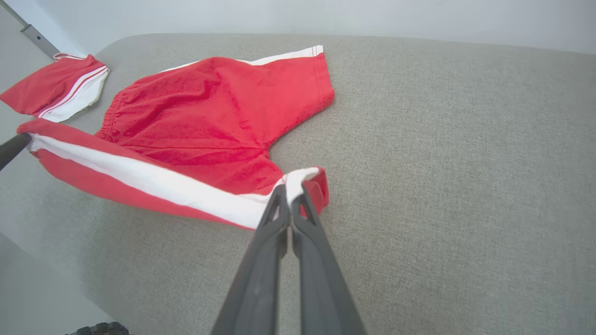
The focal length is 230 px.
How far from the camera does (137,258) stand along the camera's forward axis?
0.249 meters

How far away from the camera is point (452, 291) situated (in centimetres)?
17.9

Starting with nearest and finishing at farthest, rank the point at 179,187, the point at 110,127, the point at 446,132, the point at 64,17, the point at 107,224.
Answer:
the point at 179,187 < the point at 446,132 < the point at 107,224 < the point at 110,127 < the point at 64,17

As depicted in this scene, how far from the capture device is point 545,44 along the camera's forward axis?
0.390 meters

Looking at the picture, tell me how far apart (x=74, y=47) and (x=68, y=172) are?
1187 millimetres

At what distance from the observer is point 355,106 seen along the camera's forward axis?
0.916 ft

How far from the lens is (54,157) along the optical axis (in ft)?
0.636

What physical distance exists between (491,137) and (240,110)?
286 millimetres

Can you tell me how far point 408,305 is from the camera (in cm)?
18.1

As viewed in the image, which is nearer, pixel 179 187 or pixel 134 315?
pixel 179 187

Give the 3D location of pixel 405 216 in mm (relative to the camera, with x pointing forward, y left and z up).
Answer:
(210, -98, -29)

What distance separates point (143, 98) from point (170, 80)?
48mm

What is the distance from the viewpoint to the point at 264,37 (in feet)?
1.359

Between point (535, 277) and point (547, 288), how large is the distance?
0.011 m

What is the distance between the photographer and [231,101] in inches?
12.04

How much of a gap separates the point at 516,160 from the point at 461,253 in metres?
0.116

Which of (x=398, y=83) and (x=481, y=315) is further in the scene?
(x=398, y=83)

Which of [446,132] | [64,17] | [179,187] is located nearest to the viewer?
[179,187]

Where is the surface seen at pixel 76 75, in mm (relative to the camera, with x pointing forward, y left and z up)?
(421, 434, 214)

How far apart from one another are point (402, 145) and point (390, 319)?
0.167 m

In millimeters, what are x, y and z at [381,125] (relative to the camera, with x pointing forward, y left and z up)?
(260, -94, 68)

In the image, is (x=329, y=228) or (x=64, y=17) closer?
(x=329, y=228)

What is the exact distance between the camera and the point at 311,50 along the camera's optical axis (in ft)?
1.146
